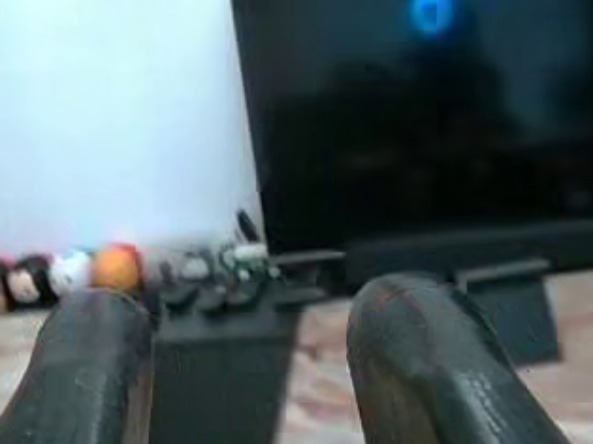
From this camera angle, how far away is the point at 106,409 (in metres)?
0.068

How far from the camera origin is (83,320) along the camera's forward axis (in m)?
0.087

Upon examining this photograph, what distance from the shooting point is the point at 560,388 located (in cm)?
58.9

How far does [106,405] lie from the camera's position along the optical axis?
0.069 m

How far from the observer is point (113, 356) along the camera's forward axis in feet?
0.258

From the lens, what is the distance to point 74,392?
0.069m

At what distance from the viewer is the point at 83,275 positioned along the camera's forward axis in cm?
168.3

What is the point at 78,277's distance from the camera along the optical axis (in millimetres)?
1677

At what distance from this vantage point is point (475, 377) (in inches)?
2.92
